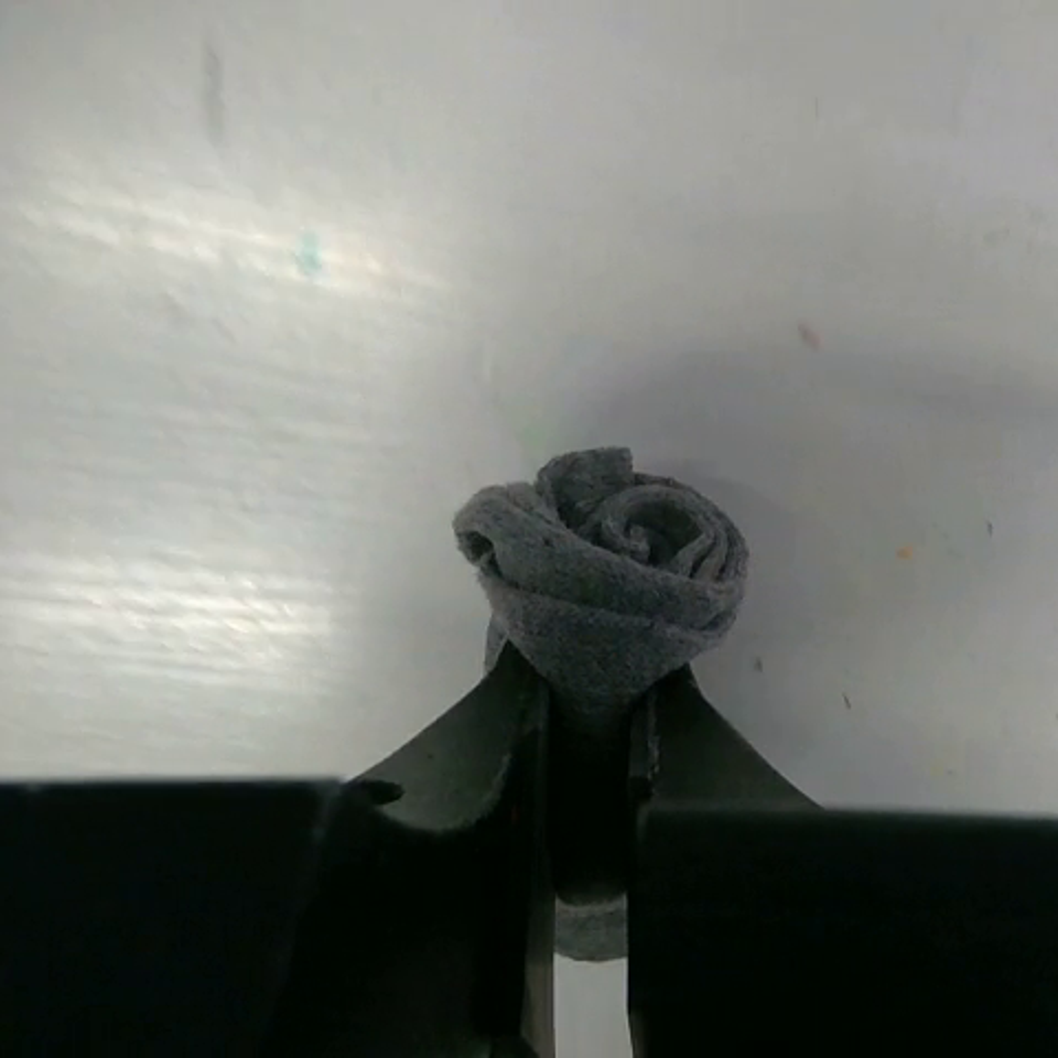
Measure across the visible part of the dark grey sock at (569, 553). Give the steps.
Real size ≈ 3.6 cm
Edges: (502, 486), (681, 665)
Apparent size = √((681 - 502)² + (665 - 486)²) = 253 px
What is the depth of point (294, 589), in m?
0.179
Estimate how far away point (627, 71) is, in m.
0.169
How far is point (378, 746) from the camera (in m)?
0.189
